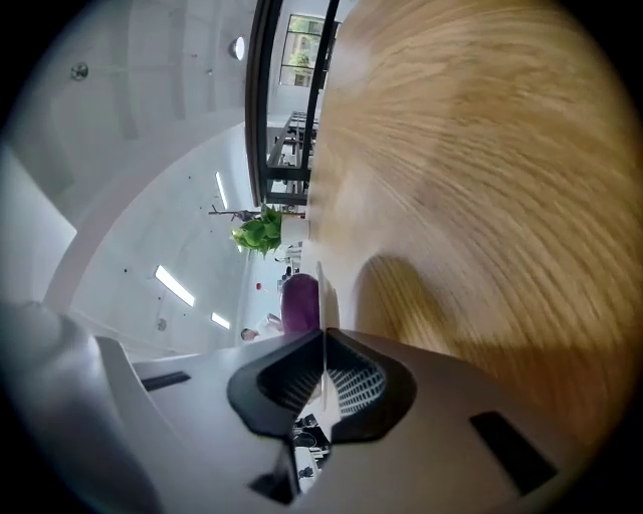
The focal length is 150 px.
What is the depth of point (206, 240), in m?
4.145
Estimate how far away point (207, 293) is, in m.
4.067
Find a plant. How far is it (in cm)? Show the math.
Position in the image: (259, 234)
Opposite edges: (252, 220), (275, 249)
Size in the image = √((275 − 252)² + (249 − 220)²) = 37 px
True size ≈ 12.1 cm
Depth = focal length × true size / size in the image = 150 × 12.1 / 37 = 49.1 cm
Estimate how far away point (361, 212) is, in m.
0.152
